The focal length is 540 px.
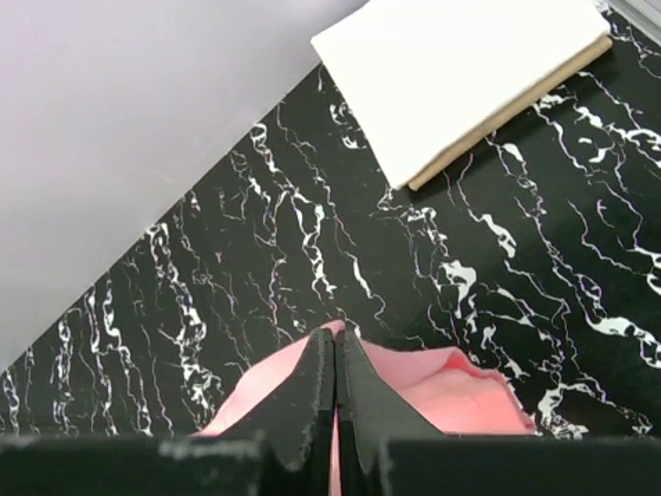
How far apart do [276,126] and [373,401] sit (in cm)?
65.3

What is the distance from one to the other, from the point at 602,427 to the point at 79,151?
2.052 feet

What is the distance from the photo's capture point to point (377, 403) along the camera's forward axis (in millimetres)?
93

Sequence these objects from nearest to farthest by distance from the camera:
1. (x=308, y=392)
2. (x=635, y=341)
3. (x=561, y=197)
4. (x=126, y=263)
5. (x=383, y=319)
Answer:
(x=308, y=392), (x=635, y=341), (x=561, y=197), (x=383, y=319), (x=126, y=263)

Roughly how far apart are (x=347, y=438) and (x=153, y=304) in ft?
2.366

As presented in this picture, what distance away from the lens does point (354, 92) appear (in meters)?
0.607

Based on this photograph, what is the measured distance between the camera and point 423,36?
57.0 centimetres

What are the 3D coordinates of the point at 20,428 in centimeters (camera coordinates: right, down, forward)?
(-49.3, 28.7, 85.0)

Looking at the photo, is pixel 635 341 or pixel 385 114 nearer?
pixel 635 341

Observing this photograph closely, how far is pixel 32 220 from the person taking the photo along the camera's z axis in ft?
2.326

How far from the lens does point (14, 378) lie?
90.1 centimetres

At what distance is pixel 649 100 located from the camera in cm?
46.5

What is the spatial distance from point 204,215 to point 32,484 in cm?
73.3

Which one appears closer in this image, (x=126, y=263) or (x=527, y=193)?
(x=527, y=193)

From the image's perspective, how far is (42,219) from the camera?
2.341 feet

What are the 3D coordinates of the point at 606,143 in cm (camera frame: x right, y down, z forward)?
(24.3, -9.2, 47.5)

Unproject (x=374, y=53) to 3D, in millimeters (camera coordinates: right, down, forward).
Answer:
(49, -212, 601)

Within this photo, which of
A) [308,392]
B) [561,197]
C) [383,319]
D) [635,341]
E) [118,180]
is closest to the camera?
[308,392]

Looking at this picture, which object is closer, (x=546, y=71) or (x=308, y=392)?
(x=308, y=392)

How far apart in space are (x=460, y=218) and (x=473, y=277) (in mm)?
63

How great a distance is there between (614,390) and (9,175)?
67.2 centimetres

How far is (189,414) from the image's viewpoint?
65.8cm

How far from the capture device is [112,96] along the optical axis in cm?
62.4
